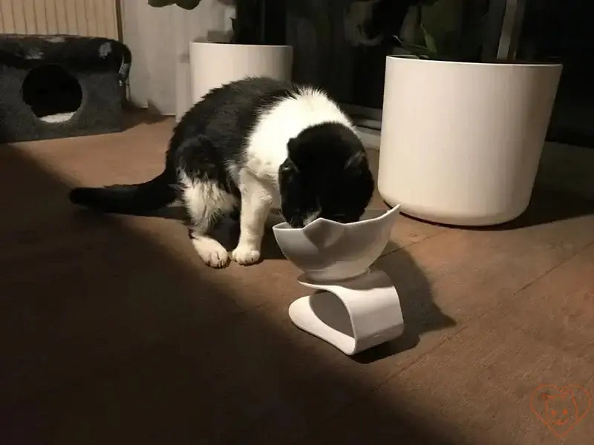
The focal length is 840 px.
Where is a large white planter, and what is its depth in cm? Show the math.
Pixel: (462, 138)
Edge pixels: (379, 191), (560, 73)
Apparent size = √((560 - 379)² + (191 - 73)²) = 216 px
Actual size ≈ 37.1 cm
Depth = focal length × actual size / apparent size = 840 × 37.1 / 216 = 144.3 cm
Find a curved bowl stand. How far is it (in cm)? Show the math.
Pixel: (351, 311)
Edge pixels: (289, 311), (402, 311)
Apparent size = 402 - 289 = 113 px
Actual size ≈ 14.7 cm
Depth = focal length × actual size / apparent size = 840 × 14.7 / 113 = 109.3 cm
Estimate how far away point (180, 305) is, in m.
1.189
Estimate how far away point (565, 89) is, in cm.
174.5
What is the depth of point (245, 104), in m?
1.338
